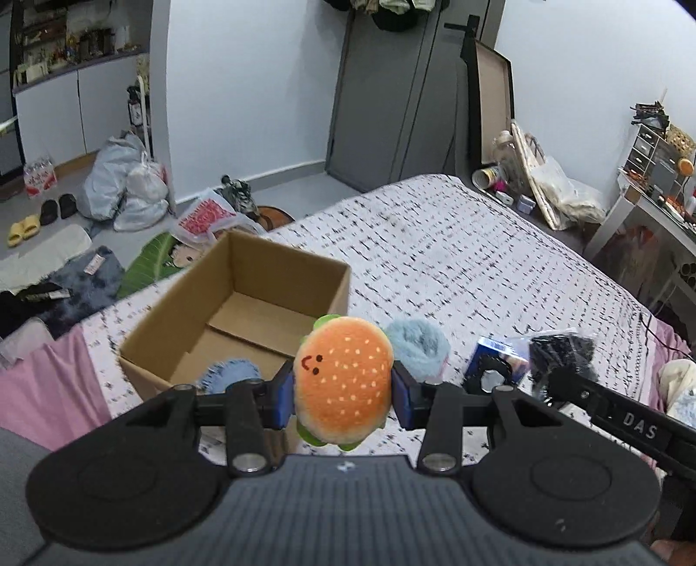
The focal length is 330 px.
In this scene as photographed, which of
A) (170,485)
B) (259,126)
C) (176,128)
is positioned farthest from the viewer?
(259,126)

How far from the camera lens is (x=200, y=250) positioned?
3.665 ft

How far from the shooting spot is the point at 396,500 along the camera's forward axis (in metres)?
0.050

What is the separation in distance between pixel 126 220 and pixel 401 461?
146.3cm

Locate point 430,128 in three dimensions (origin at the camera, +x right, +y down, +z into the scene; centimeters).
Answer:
(37.5, -70.5, 125.9)

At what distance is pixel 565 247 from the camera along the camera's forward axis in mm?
623

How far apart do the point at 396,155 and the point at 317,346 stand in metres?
1.496

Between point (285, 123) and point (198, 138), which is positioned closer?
point (198, 138)

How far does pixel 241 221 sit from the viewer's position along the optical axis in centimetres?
114.7

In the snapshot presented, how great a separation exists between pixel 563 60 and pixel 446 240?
93.5 cm

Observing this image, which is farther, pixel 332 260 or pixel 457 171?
pixel 457 171

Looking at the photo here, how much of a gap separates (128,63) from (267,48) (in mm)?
1249

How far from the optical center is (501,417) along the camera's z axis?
0.075 metres

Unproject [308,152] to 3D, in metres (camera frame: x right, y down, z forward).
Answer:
(-0.197, -0.744, 1.635)

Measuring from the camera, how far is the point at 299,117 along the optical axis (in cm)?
144.6

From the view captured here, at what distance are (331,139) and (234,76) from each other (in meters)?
0.716

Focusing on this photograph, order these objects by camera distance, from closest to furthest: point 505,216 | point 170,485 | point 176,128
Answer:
1. point 170,485
2. point 505,216
3. point 176,128

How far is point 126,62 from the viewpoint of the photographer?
53.93 inches

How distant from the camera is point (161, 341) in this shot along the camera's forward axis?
27.1 cm

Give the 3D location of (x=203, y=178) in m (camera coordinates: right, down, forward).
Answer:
(-0.627, -0.494, 1.279)

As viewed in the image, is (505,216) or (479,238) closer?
(479,238)

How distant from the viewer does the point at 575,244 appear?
749 mm

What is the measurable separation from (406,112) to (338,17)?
616 millimetres
